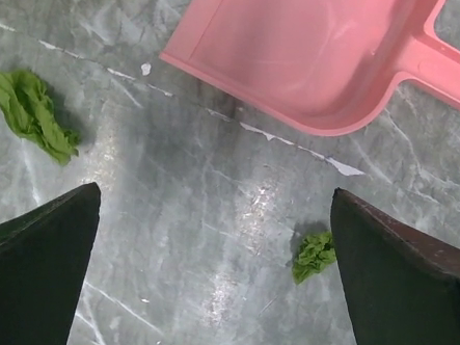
Prompt: To stop the handle near <430, 62> from being pushed sideways into the pink dustpan near <309, 17>, which side of the handle near <430, 62> should a stopper go on, right or left, as the camera sees it?
A: right
B: left
Response: B

Prompt: Suppose a robot must pull the handle near <430, 62>, not push it, so it ends up further off-centre in the image. Which side of the handle near <430, 62> should the gripper hold, left or right?
A: left
B: right
Response: B

